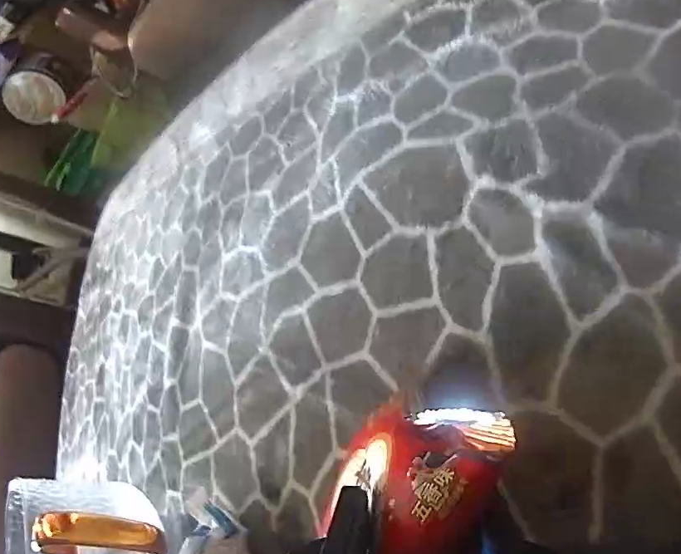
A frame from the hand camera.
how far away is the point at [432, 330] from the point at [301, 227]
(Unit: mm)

92 millimetres

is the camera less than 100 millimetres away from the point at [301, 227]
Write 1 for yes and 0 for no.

0

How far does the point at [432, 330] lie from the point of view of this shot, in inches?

6.2 inches

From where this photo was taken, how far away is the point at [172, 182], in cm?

37.1 centimetres

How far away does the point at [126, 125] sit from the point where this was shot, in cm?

115.6 centimetres

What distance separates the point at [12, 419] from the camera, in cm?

75.5 centimetres

